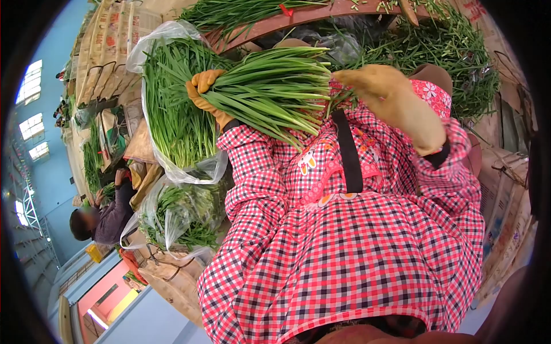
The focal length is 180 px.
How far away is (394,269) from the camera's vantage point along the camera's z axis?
4.26 inches

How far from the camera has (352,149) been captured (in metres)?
0.303

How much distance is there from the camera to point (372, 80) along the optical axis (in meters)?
0.170

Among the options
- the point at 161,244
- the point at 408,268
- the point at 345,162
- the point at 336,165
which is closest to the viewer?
the point at 408,268

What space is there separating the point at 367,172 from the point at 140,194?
121.7cm

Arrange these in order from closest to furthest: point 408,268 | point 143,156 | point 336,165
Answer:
point 408,268 → point 336,165 → point 143,156

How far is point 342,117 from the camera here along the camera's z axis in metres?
0.335

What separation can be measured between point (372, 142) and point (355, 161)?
64mm

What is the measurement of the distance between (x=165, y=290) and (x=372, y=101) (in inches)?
53.64

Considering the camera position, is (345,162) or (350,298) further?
(345,162)

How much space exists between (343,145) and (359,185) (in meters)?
0.083

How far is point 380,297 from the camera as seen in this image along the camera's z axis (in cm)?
9.5

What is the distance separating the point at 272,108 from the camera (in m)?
0.285

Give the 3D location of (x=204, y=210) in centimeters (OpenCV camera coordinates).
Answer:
(-25.7, 12.5, 60.7)

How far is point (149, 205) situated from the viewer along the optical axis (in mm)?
685

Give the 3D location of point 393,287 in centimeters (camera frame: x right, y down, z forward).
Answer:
(9.5, 8.9, 9.5)

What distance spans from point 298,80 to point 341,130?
131 mm

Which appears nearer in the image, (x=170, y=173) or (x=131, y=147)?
(x=170, y=173)

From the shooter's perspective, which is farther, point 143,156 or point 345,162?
point 143,156

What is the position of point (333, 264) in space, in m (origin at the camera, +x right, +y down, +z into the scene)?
(0.055, 0.082, 0.144)

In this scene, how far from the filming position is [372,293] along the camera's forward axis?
0.101m

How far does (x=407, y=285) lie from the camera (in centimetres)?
9.0

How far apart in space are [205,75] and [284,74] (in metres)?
0.160
